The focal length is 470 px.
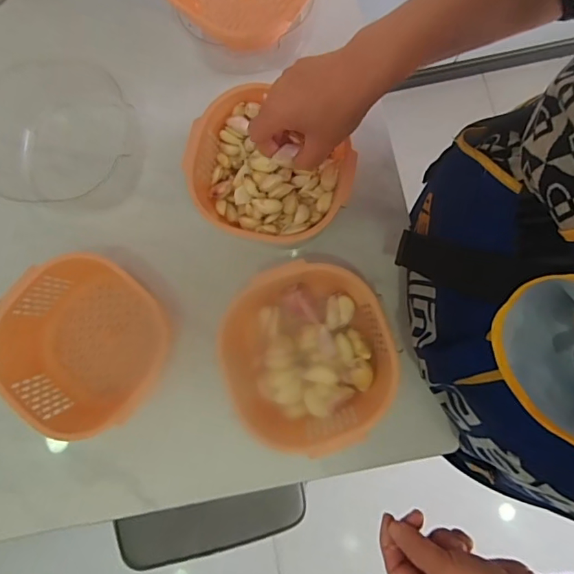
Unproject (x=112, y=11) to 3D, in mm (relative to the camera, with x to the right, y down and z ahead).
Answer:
(-212, -335, 526)

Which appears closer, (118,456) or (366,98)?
(366,98)

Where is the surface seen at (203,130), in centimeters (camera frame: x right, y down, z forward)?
(-8.4, -15.9, 45.1)

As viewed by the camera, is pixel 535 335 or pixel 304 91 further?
pixel 304 91

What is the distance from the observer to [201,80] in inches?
20.16

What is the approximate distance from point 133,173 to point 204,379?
247mm

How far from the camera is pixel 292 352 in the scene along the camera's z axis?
481 mm

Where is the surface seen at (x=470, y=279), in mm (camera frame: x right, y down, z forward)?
(128, -7, 328)

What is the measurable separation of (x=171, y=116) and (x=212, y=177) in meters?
0.106

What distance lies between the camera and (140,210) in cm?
52.3

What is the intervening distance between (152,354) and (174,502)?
14.6 centimetres

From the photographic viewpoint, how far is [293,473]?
0.509m

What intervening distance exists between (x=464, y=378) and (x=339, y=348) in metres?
0.166

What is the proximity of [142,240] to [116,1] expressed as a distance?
0.982 feet

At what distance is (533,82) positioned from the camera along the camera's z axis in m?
1.028

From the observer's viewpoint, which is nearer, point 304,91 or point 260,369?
point 304,91

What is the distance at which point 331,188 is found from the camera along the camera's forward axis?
1.498 ft

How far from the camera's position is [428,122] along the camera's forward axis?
3.698ft

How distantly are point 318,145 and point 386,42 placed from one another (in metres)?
0.094

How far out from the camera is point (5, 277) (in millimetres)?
533

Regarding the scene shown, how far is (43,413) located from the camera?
464 millimetres

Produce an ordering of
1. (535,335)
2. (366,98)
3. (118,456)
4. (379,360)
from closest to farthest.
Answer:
(535,335) → (366,98) → (379,360) → (118,456)

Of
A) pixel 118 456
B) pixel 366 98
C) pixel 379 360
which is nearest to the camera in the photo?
pixel 366 98
